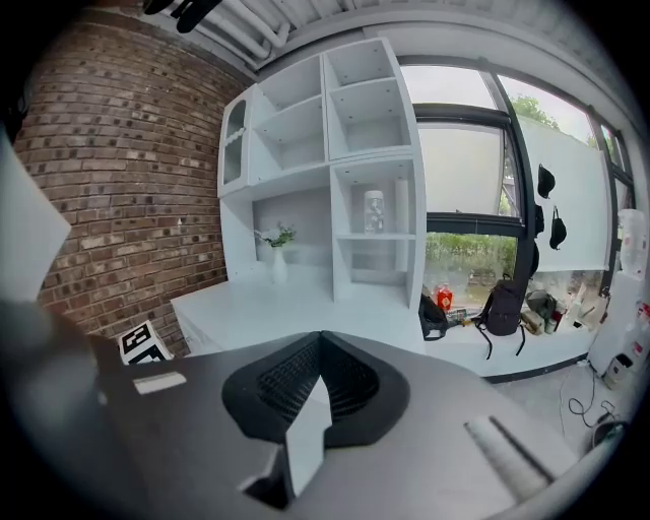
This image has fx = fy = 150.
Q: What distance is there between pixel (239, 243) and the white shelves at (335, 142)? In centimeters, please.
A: 79.7 centimeters
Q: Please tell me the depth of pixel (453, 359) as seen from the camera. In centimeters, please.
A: 66.3 centimeters
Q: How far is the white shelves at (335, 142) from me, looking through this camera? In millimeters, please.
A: 486 millimeters
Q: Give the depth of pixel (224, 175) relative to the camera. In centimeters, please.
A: 71.2 centimeters
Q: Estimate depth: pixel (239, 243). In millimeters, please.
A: 910 millimeters
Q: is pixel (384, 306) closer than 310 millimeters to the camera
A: no
